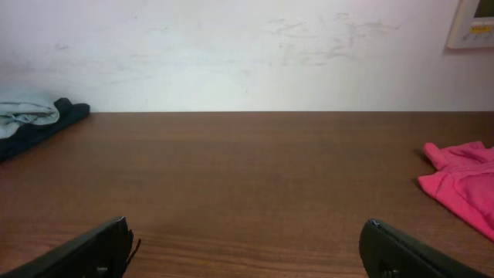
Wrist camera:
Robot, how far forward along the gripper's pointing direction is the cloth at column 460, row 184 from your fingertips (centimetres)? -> approximately 21.3 centimetres
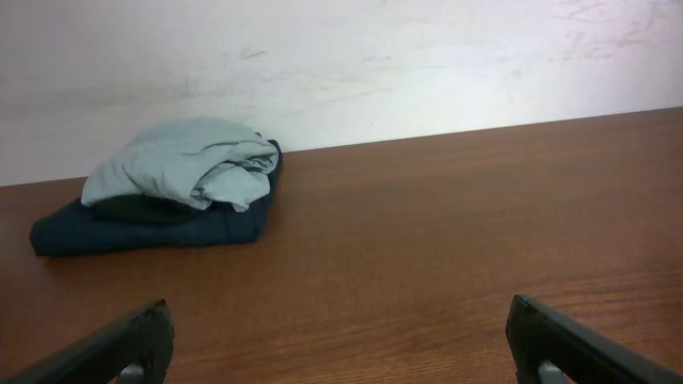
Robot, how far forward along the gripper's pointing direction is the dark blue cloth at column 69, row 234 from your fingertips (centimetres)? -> approximately 24.8 centimetres
